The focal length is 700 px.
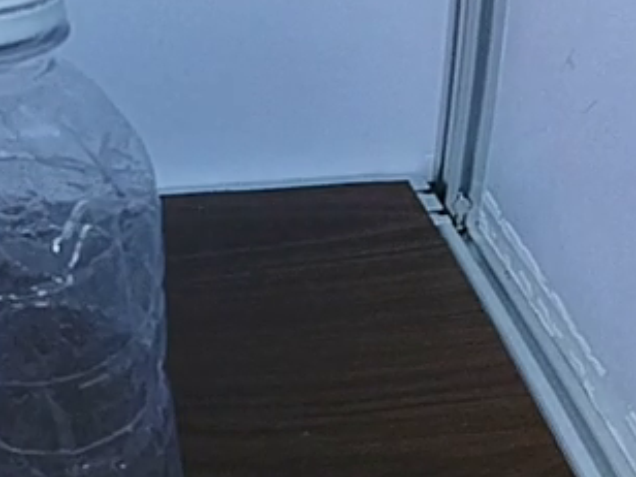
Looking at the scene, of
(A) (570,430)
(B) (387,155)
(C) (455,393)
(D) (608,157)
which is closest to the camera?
(A) (570,430)

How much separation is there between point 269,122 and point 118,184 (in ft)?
1.14

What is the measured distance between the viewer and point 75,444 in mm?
155

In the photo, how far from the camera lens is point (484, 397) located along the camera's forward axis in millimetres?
310

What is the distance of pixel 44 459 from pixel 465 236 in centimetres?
35.3

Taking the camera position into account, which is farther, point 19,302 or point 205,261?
point 205,261

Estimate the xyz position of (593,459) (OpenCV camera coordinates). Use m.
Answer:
(0.120, 0.096, 0.278)

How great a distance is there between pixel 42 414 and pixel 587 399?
0.829 ft

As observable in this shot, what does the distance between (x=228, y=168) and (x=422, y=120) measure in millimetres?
144

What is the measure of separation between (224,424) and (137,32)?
0.865ft

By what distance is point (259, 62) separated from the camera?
0.45 metres

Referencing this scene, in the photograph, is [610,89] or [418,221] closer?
[610,89]

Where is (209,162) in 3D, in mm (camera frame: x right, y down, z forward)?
(-76, -53, 485)

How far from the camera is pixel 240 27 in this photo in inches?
17.32

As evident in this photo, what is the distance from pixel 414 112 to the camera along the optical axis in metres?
0.49

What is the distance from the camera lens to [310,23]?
0.45 m

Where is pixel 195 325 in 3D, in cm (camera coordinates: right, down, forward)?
(-6.1, 4.4, 34.7)

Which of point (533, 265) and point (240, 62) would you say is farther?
point (240, 62)

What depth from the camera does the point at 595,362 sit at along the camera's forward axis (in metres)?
0.34

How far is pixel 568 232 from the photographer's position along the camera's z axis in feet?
1.26

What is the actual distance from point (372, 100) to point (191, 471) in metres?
0.30

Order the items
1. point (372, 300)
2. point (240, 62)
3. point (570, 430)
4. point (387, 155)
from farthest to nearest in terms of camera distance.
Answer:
point (387, 155) > point (240, 62) > point (372, 300) > point (570, 430)

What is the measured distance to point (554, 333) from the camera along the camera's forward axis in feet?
1.22
